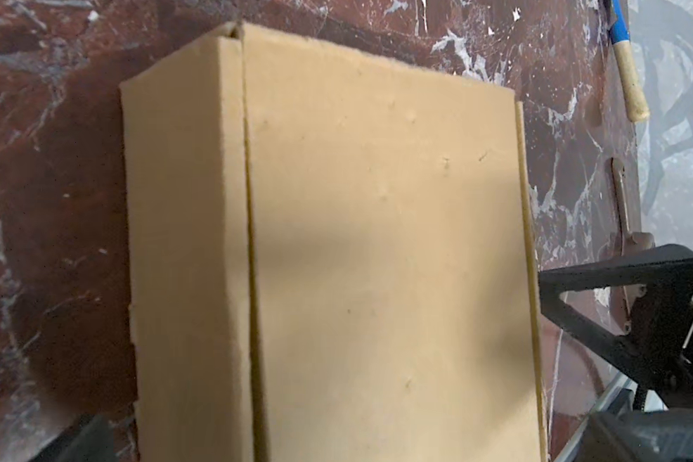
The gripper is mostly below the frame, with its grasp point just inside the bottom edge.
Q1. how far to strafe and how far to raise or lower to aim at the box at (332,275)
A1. Slide 0.2 cm to the left and 1.7 cm up.

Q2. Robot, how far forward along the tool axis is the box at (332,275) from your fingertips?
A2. Close to 2.8 cm.

